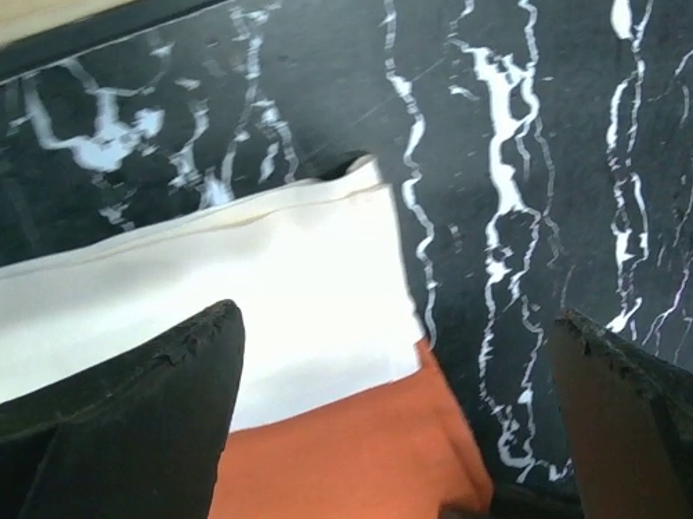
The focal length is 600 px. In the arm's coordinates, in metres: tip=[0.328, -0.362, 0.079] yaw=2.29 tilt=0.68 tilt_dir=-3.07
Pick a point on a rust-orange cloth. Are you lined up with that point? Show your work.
Rust-orange cloth: at (339, 476)
Where the gripper would land if lowered vertically: (322, 246)
Gap right in the picture ≈ 0.003 m
Gap up in the picture ≈ -0.098 m
Picture right, in the arm's axes = (cos(yaw), sin(yaw)) = (cos(2.29), sin(2.29)) = (-0.659, 0.752)
Picture up, in the arm's axes = (-sin(yaw), cos(yaw)) = (-0.752, -0.659)
Move = gap right · picture right + gap up · picture up = 0.003 · (-0.659, 0.752) + (-0.098) · (-0.752, -0.659) = (0.072, 0.067) m
Target = tip + move = (0.328, -0.362) + (0.072, 0.067) = (0.400, -0.295) m
Distance to move = √(0.072² + 0.067²) = 0.098 m
Lined up (within 0.02 m)? 0.098 ≥ 0.02, so no
